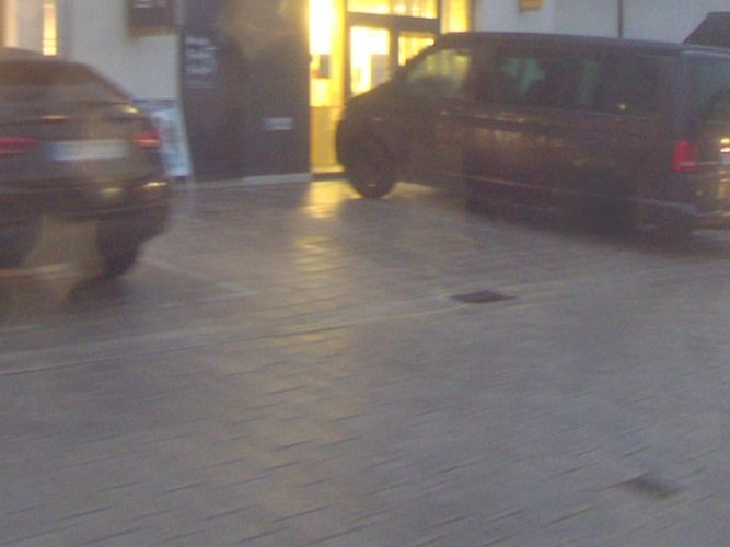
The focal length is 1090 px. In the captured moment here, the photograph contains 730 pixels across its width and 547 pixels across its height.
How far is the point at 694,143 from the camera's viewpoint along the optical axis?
10149mm

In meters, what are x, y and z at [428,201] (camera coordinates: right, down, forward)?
(0.69, -0.78, 12.15)

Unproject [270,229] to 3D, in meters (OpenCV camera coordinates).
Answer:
(-0.86, -0.39, 9.84)

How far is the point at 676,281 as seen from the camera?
8843 millimetres

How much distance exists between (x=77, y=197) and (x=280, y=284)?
1812 mm

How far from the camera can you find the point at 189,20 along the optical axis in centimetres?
1310

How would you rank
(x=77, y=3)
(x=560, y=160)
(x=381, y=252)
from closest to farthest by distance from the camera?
(x=381, y=252) < (x=560, y=160) < (x=77, y=3)

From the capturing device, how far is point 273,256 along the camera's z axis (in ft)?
28.0

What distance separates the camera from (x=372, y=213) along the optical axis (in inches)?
430

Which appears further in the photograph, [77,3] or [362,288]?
[77,3]

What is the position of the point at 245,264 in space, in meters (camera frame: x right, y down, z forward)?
(-0.90, -0.07, 8.15)

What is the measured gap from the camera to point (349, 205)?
11.5 m

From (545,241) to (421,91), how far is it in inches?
106

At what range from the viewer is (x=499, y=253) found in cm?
949

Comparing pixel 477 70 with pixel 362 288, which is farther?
pixel 477 70

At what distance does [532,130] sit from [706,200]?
1777mm

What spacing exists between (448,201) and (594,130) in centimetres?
206

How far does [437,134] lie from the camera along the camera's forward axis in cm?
1186

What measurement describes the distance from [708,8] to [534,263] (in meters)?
21.0

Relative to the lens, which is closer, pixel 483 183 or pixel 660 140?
pixel 660 140

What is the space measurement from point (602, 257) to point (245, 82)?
18.9 feet

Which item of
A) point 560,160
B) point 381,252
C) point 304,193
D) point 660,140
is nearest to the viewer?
point 381,252

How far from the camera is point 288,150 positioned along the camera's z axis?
562 inches
